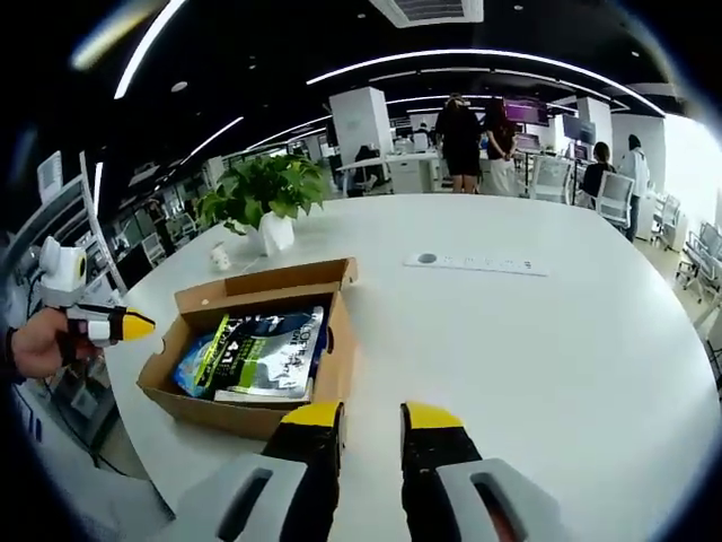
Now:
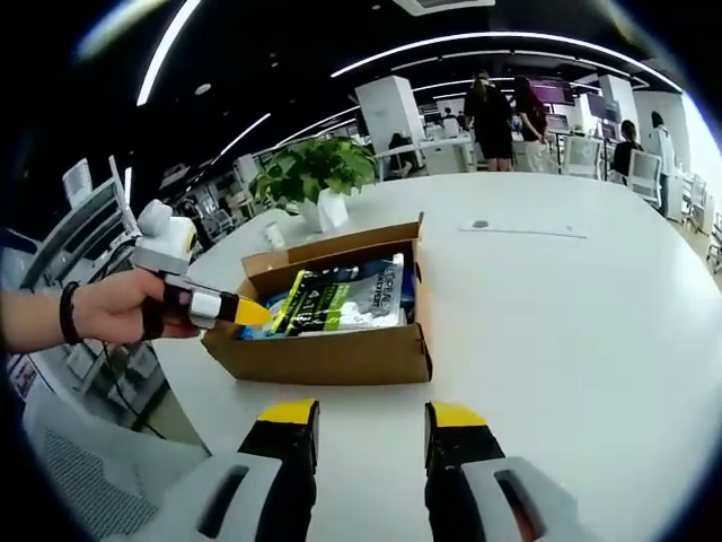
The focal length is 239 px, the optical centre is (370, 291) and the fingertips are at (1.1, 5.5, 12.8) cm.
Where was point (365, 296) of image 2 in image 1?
[278, 355]
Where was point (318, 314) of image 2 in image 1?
[234, 371]
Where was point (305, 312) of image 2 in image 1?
[223, 364]
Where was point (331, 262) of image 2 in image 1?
[254, 309]
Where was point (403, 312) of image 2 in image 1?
[311, 381]
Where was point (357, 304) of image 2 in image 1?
[268, 366]
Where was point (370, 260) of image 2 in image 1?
[291, 311]
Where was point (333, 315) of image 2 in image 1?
[246, 375]
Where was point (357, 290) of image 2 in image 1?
[271, 347]
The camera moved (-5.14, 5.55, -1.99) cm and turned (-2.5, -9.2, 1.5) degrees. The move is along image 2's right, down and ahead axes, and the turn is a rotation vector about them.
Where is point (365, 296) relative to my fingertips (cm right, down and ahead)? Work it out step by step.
Same point in image 1: (278, 355)
Lens distortion: too large to triangulate
Depth ≈ 26.5 cm
Right of the camera = (x − centre x) × depth / focal length = (365 − 370) × 26.5 / 239 = -0.6 cm
Down from the camera = (y − centre y) × depth / focal length = (296 − 291) × 26.5 / 239 = 0.6 cm
Offset = (right, down, depth) − fingertips = (-0.6, 0.6, 26.5) − (1.1, 5.5, 12.8) = (-1.7, -4.9, 13.7) cm
Between the fingers? no
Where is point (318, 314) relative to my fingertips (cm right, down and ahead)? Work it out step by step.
Same point in image 1: (234, 371)
Lens distortion: too large to triangulate
Depth ≈ 26.6 cm
Right of the camera = (x − centre x) × depth / focal length = (318 − 370) × 26.6 / 239 = -5.8 cm
Down from the camera = (y − centre y) × depth / focal length = (314 − 291) × 26.6 / 239 = 2.6 cm
Offset = (right, down, depth) − fingertips = (-5.8, 2.6, 26.6) − (1.1, 5.5, 12.8) = (-6.9, -2.9, 13.8) cm
Between the fingers? no
